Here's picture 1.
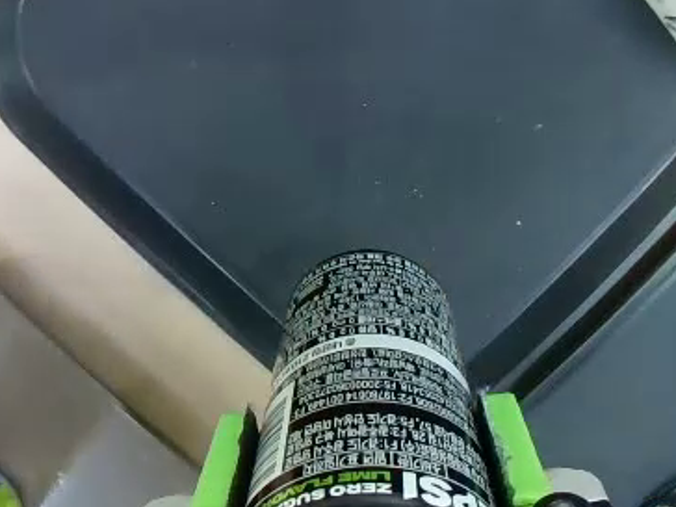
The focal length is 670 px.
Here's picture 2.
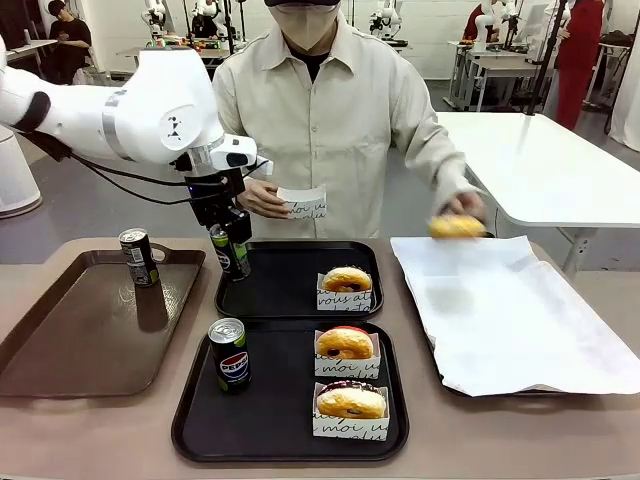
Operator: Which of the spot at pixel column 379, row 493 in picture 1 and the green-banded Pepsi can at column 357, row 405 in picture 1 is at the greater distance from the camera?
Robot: the green-banded Pepsi can at column 357, row 405 in picture 1
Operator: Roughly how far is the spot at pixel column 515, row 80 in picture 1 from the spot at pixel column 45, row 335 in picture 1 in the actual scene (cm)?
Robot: 21.8cm
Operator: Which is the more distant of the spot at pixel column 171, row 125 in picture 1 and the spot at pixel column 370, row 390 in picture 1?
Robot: the spot at pixel column 171, row 125 in picture 1
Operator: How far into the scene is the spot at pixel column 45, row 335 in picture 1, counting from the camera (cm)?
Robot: 26.6cm
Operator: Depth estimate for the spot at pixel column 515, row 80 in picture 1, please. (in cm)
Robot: 24.4cm
